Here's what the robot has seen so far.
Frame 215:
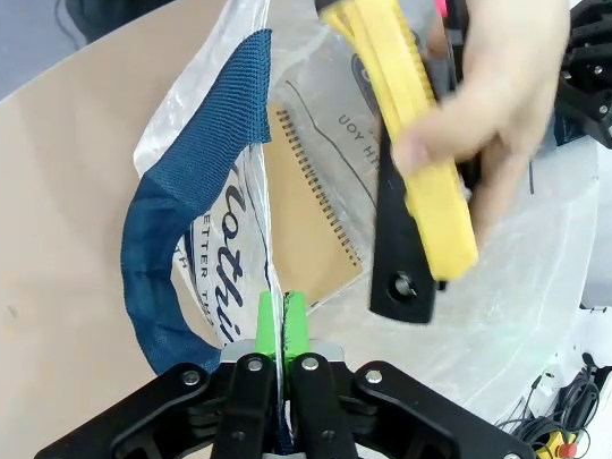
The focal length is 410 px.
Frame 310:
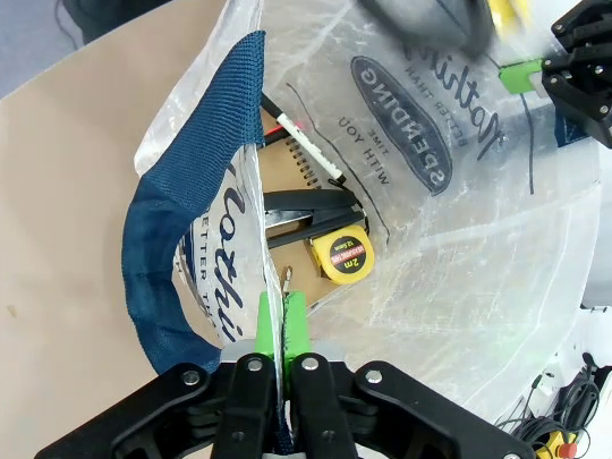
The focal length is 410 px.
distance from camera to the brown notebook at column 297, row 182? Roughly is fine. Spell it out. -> Thirty-nine centimetres
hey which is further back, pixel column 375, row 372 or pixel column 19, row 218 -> Pixel column 19, row 218
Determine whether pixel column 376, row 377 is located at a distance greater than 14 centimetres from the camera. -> No
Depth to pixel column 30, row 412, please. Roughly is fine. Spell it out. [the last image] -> Twenty-seven centimetres
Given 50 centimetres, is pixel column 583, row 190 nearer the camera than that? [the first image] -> Yes
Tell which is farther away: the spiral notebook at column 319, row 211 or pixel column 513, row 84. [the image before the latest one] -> The spiral notebook at column 319, row 211
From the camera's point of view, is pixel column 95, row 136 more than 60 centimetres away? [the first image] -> No
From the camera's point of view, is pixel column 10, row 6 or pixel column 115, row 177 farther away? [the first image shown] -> Pixel column 10, row 6
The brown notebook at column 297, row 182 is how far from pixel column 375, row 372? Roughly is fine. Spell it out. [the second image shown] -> Twenty-nine centimetres
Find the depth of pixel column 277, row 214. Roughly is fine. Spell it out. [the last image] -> Thirty-seven centimetres
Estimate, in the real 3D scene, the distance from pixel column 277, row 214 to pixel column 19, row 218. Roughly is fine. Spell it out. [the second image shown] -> Twenty-four centimetres
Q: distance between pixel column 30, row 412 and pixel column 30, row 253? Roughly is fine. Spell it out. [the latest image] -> Fourteen centimetres
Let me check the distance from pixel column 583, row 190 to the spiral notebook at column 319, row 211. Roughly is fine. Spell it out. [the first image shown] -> Twenty-four centimetres
